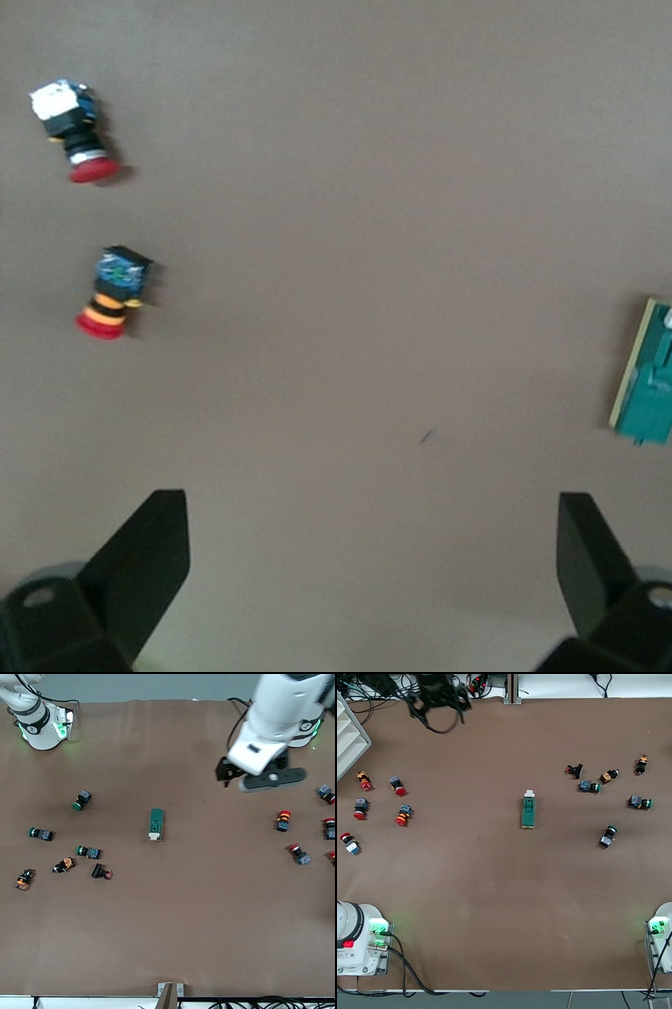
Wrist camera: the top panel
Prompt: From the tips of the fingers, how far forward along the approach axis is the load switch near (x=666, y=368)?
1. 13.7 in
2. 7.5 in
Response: 1

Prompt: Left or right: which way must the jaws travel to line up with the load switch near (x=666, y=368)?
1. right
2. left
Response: 1

